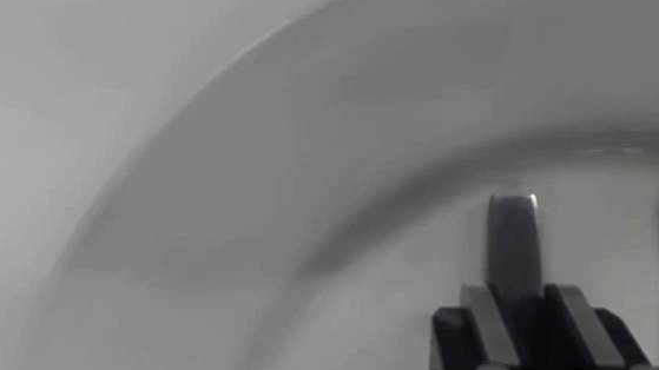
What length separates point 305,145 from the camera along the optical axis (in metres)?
0.167

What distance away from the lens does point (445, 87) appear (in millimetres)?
170

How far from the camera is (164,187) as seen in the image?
16.2cm

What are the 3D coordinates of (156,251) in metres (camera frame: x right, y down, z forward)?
(-0.034, 0.013, 0.162)

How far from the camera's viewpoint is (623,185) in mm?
175

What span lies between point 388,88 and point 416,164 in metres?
0.017

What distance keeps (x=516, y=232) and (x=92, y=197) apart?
0.097m

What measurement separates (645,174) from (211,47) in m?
0.103

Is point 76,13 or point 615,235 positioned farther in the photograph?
point 76,13

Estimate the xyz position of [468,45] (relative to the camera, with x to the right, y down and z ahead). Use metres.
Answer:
(0.029, -0.029, 0.169)

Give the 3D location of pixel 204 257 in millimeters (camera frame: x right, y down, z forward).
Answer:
(-25, 15, 165)

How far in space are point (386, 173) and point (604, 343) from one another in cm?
5.9

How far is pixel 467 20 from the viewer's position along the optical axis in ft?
0.553

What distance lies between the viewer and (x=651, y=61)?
0.559 ft

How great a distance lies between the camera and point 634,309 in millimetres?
171

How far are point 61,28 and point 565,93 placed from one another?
11.7 cm

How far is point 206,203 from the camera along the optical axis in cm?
16.4

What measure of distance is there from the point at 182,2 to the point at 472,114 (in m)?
0.075

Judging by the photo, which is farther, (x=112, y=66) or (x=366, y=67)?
(x=112, y=66)

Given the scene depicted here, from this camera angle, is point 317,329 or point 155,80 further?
point 155,80

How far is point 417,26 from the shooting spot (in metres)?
0.168
